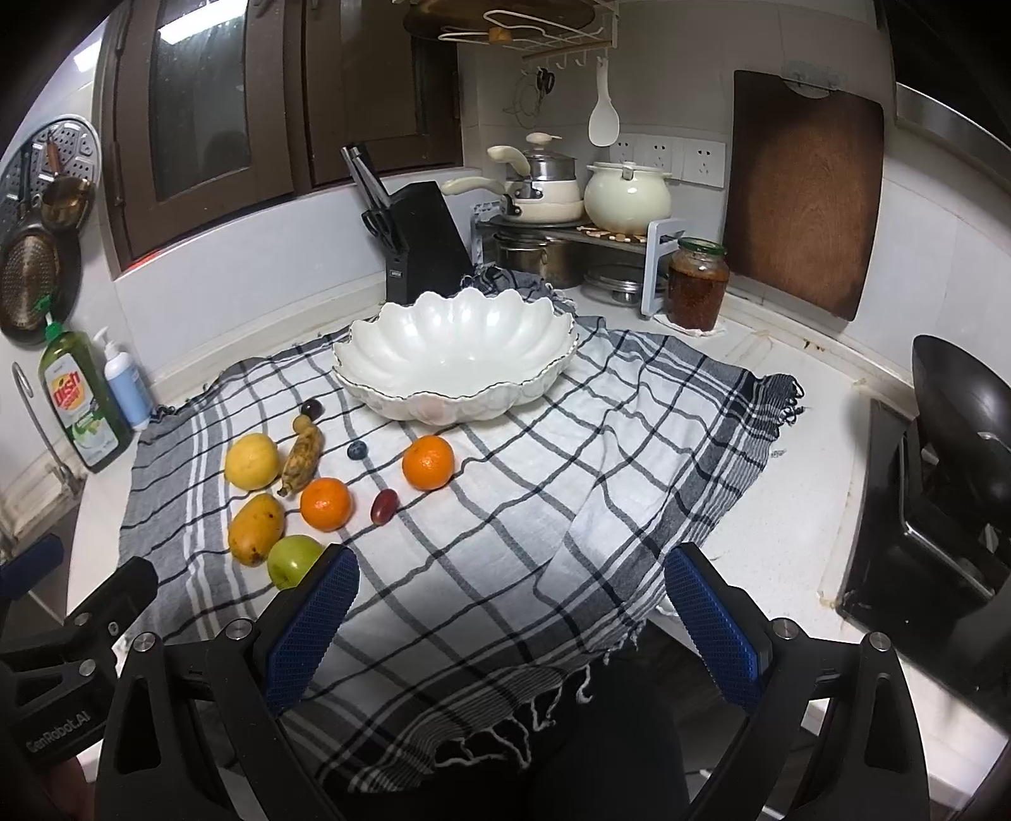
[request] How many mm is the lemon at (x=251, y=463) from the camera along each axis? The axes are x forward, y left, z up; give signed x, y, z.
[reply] (310, 246, -28)
